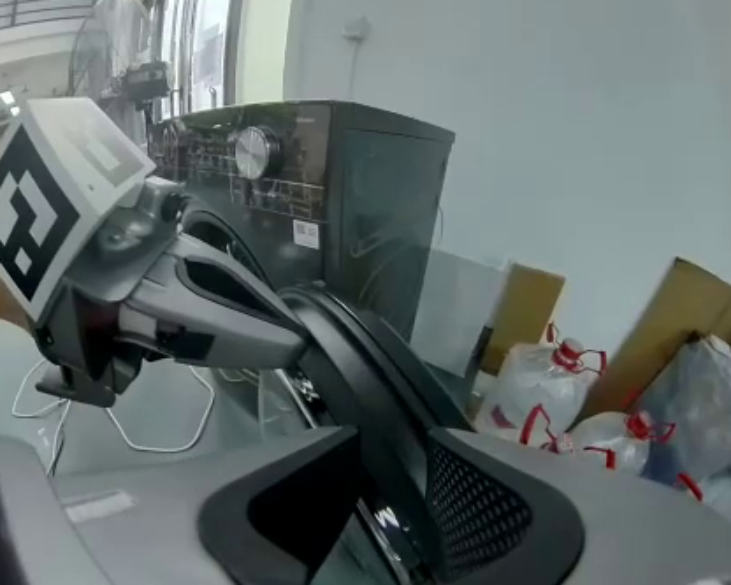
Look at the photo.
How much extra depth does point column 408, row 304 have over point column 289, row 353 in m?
0.60

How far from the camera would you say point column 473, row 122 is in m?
0.75

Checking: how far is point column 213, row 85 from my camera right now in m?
1.72

